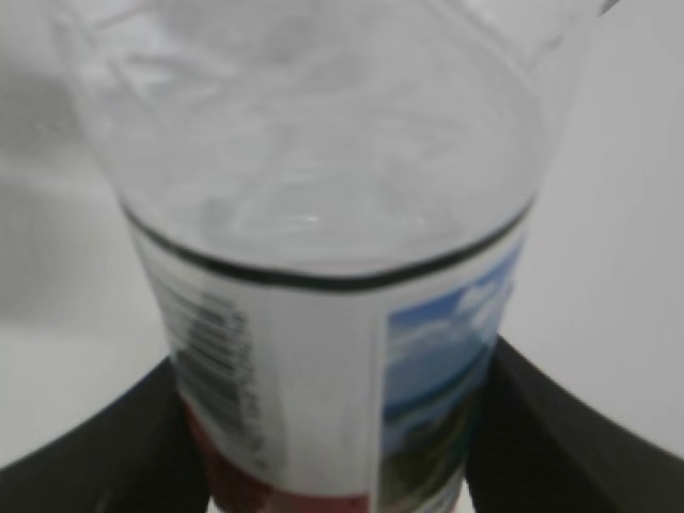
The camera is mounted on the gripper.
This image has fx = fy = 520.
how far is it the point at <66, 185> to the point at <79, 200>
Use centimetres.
1.0 cm
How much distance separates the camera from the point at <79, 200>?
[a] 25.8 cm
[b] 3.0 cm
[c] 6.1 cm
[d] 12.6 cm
[a]
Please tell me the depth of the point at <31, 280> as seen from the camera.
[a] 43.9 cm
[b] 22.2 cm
[b]
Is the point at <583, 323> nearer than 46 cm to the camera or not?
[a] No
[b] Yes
[b]
